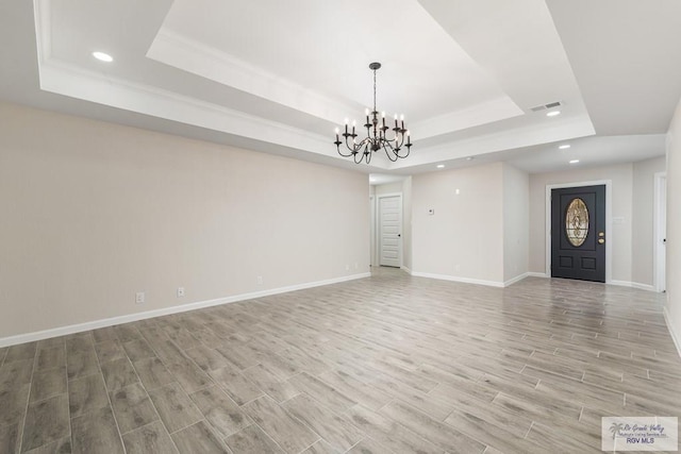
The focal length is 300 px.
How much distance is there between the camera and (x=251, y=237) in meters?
5.13

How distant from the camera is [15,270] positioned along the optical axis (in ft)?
10.5

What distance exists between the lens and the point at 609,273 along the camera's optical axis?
648 cm

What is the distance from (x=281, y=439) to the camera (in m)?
1.74

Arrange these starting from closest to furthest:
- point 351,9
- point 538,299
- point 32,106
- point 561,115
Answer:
point 351,9 < point 32,106 < point 561,115 < point 538,299

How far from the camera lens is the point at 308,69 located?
3457 mm

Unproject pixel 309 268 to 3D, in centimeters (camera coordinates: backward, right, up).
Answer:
(-603, -64, -84)

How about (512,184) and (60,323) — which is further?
(512,184)

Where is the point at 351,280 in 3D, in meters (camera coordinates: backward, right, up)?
(-6.82, 0.26, -1.22)

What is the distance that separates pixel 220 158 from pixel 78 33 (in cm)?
231

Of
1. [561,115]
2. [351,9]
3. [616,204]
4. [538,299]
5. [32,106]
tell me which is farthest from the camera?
[616,204]

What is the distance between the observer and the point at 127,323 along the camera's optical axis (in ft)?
12.4

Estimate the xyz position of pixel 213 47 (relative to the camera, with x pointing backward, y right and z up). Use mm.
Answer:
(-3035, -1302, 1841)

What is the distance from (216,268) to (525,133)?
5.39 meters

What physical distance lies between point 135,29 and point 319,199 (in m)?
4.14

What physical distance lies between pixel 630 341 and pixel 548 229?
4661 millimetres

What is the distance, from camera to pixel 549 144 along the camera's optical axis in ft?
15.3

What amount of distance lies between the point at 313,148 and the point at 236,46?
7.62ft

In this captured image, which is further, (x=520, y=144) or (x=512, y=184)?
(x=512, y=184)

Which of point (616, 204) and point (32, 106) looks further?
point (616, 204)

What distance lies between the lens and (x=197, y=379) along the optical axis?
242cm

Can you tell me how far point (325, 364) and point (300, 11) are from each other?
3.08 m

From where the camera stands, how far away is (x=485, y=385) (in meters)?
2.31
